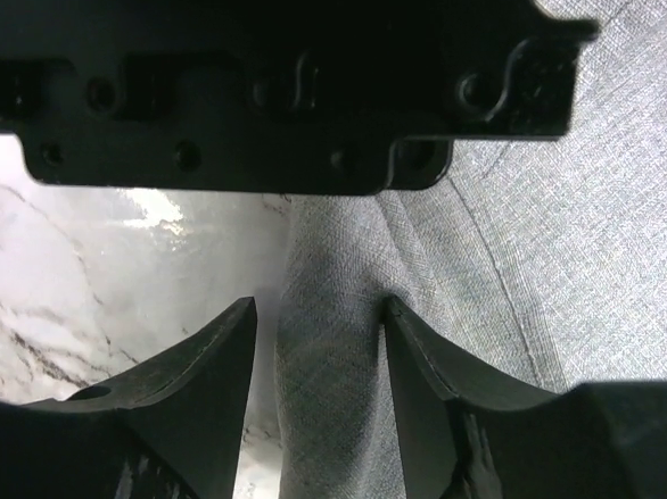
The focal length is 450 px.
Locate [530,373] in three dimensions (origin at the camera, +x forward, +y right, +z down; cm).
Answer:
(17.4, 7.8, 4.9)

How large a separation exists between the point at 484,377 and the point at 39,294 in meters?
0.146

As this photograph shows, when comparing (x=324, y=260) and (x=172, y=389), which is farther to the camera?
(x=324, y=260)

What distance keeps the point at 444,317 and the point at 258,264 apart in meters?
0.071

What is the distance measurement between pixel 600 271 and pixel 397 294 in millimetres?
83

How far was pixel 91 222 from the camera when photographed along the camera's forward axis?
0.149 m

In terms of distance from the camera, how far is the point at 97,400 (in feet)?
0.224

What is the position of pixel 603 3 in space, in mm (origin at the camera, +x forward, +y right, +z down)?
(151, 93, -85)

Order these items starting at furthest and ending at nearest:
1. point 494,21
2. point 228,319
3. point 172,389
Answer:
point 228,319 > point 172,389 > point 494,21

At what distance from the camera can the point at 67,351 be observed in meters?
0.156

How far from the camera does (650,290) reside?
0.173 m

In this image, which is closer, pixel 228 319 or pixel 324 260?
pixel 228 319

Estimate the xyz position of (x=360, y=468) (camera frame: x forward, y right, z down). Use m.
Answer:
(0.153, 0.009, 0.075)

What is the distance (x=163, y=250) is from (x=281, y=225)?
4.1 centimetres

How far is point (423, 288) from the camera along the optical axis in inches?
6.29

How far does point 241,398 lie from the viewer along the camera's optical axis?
0.412 ft

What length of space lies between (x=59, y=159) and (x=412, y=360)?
0.242ft

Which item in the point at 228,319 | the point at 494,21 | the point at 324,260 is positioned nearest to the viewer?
the point at 494,21

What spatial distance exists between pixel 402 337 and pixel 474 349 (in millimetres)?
71

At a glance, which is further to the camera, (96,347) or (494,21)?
(96,347)

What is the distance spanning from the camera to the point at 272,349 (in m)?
0.163

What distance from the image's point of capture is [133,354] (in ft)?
0.519

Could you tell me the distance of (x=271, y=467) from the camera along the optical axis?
17.1 cm
